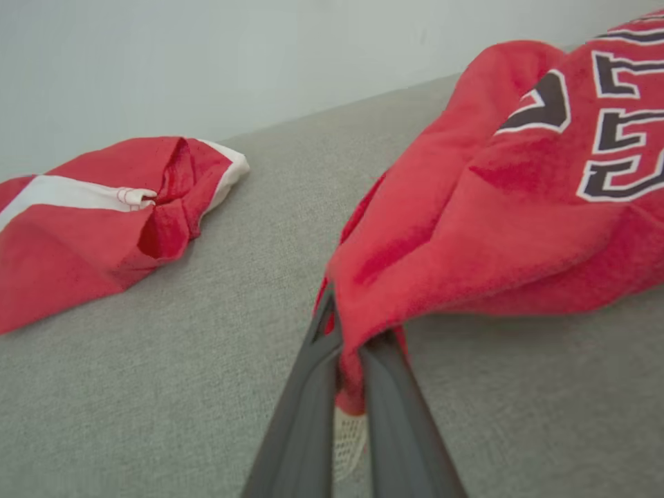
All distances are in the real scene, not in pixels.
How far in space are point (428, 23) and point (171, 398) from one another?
0.603m

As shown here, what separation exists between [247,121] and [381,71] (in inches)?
9.25

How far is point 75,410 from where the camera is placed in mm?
165

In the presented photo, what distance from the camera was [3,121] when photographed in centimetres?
46.3

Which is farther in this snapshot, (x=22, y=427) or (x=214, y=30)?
(x=214, y=30)

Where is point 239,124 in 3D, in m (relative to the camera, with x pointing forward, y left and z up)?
(0.548, 0.150, 0.201)

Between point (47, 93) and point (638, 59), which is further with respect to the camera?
point (47, 93)

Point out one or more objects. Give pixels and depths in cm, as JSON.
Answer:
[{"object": "garment", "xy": [508, 208], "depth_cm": 12.5}]

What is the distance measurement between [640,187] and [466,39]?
54.7cm

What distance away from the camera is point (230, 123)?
1.783ft

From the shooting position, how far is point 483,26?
0.543 metres

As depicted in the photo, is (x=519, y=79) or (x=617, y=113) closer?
(x=617, y=113)

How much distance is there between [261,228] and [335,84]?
1.361ft

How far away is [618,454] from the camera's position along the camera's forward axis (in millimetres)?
114

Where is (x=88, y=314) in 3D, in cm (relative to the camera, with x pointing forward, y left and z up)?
(20.5, 14.7, -4.0)

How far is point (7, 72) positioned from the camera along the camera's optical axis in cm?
42.6

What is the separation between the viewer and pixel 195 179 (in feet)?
0.800

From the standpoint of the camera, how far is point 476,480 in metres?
0.118
